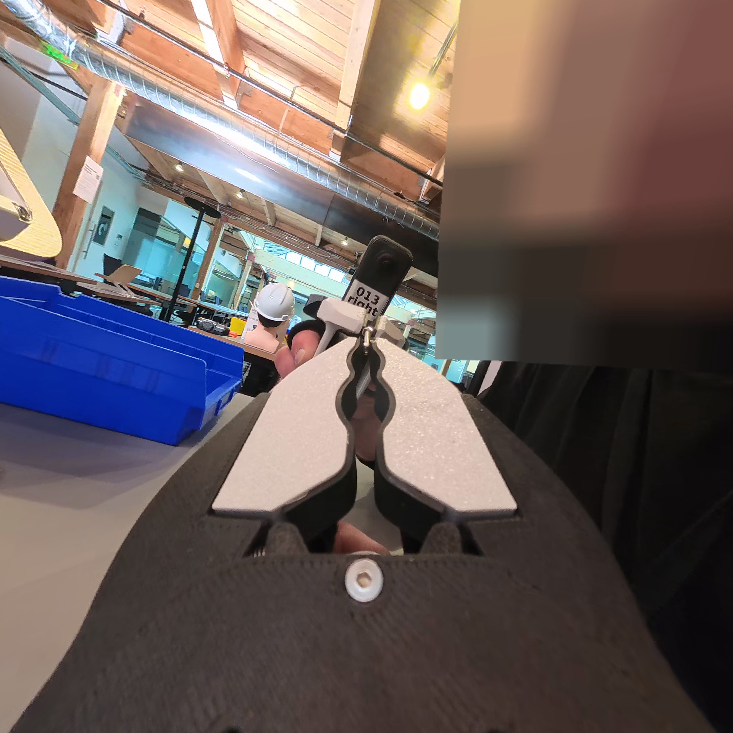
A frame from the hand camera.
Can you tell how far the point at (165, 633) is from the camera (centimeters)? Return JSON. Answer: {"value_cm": 4.3}
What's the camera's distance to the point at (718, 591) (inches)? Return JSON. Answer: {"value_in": 6.5}
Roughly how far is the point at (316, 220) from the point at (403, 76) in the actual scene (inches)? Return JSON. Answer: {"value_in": 72.5}
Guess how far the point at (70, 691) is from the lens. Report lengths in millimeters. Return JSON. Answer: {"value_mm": 41}
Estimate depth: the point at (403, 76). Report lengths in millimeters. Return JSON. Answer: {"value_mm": 2783}
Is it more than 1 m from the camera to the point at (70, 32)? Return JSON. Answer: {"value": true}
